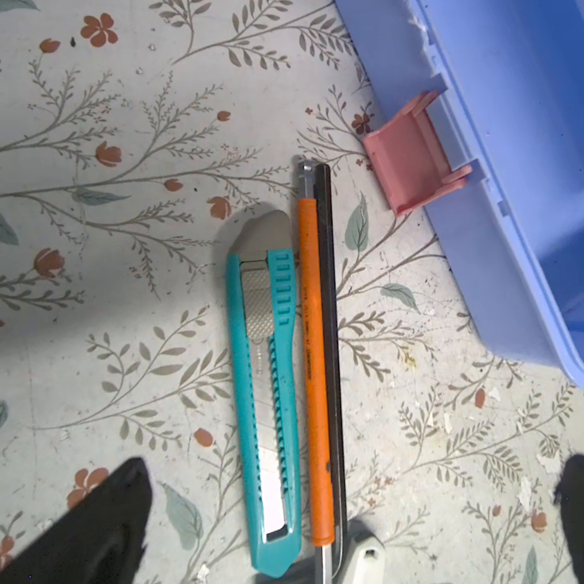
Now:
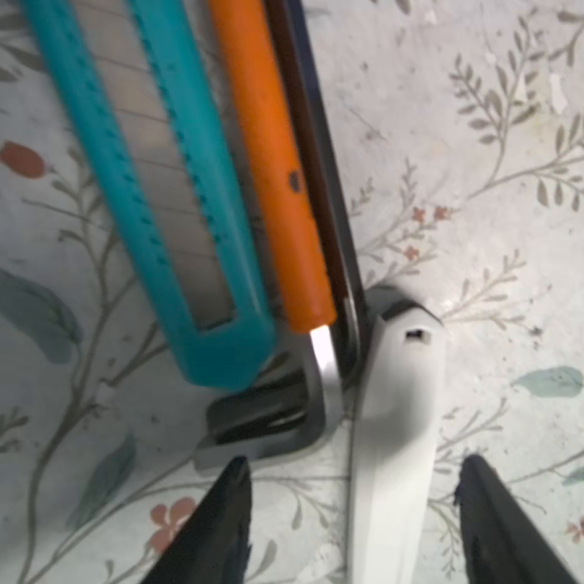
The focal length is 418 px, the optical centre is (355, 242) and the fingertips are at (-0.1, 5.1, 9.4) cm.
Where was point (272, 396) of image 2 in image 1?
out of view
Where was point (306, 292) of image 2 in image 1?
[322, 523]
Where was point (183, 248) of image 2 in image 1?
[270, 493]
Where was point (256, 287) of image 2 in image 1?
[298, 516]
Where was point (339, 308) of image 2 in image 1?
[335, 532]
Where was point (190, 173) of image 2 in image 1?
[281, 455]
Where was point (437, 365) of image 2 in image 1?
[379, 573]
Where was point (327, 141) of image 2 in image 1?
[341, 438]
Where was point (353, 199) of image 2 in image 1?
[347, 469]
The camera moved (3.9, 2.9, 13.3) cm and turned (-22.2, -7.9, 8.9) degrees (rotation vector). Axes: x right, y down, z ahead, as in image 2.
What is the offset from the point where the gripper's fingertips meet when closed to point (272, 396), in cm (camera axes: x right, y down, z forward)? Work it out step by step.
Same point in image 1: out of view, so can't triangulate
Depth ~ 10.4 cm
Right of the camera ~ -2.1 cm
Down from the camera ~ 3.6 cm
Offset = (right, down, depth) - fingertips = (-2.1, 3.6, 10.4) - (-0.1, 5.1, 9.4) = (-2.0, -1.5, 1.0) cm
Would the fingertips close on that exact spot? no
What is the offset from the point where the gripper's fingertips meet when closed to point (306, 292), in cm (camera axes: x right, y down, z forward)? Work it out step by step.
Same point in image 1: (322, 523)
Lens distortion: small
Without the rotation = (322, 523) rotated by (22.2, 7.9, -8.9) degrees = (407, 327)
Disparity in x = 407 - 306 = 101 px
Pixels from centre = 407 - 355 = 52 px
Depth = (focal length * move right - pixels from centre * move ahead) / disparity = (418 * 3.9 - 52 * 13.3) / 101 = (1630.2 - 691.6) / 101 = 938.6 / 101 = 9.3 cm
Right of the camera = (x - centre x) * depth / focal length = (306 - 355) * 9.3 / 418 = -1.1 cm
Down from the camera = (y - centre y) * depth / focal length = (292 - 242) * 9.3 / 418 = 1.1 cm
Offset = (right, down, depth) - fingertips = (-1.1, 1.1, 9.3) - (-0.1, 5.1, 9.4) = (-1.0, -4.0, -0.1) cm
Would the fingertips close on that exact spot? no
